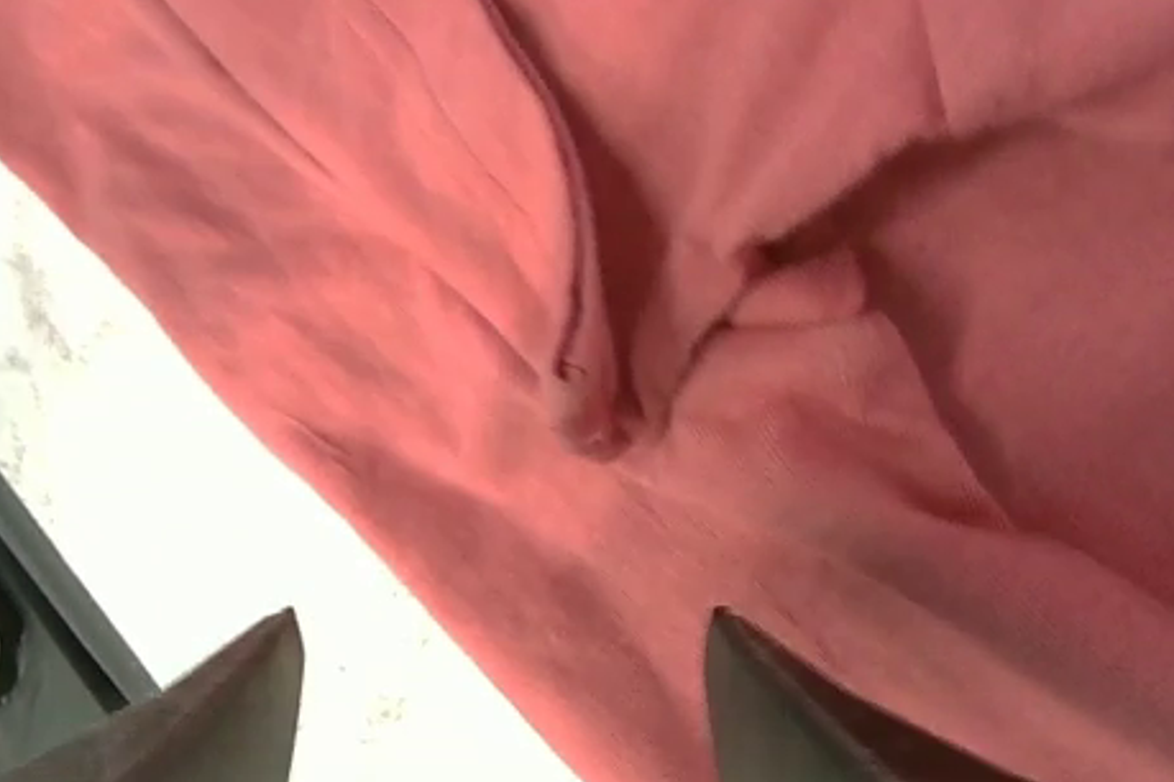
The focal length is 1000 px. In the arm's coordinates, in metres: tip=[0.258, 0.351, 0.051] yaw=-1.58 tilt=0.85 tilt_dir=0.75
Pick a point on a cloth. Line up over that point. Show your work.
Cloth: pixel (835, 261)
Where the gripper would land: (637, 569)
Gap right in the picture ≈ 0.033 m
Gap up in the picture ≈ 0.054 m
Picture right, in the arm's axes = (cos(yaw), sin(yaw)) = (cos(-1.58), sin(-1.58)) = (-0.009, -1.000)
Picture up, in the arm's axes = (-sin(yaw), cos(yaw)) = (1.000, -0.009)
Move = gap right × picture right + gap up × picture up = 0.033 × (-0.009, -1.000) + 0.054 × (1.000, -0.009) = (0.054, -0.033) m
Goal = tip + move = (0.258, 0.351) + (0.054, -0.033) = (0.312, 0.318) m
Distance to move = √(0.054² + (-0.033)²) = 0.063 m
Lined up before moving (within 0.02 m)? 0.063 ≥ 0.02, so no
